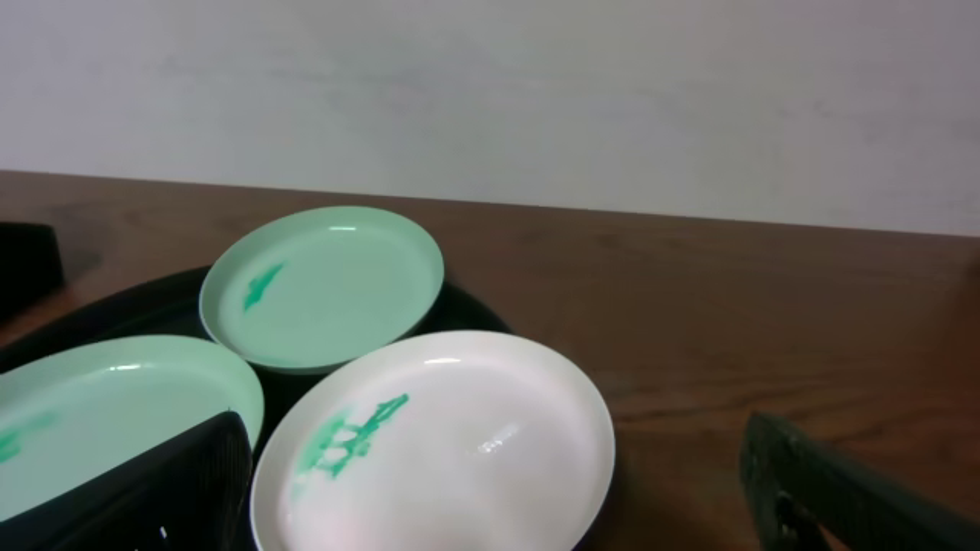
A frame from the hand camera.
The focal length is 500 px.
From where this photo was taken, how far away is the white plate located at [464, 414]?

around 29.7 cm

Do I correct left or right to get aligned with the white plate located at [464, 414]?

left

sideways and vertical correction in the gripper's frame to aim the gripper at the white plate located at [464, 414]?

1.3 cm left; 12.8 cm down

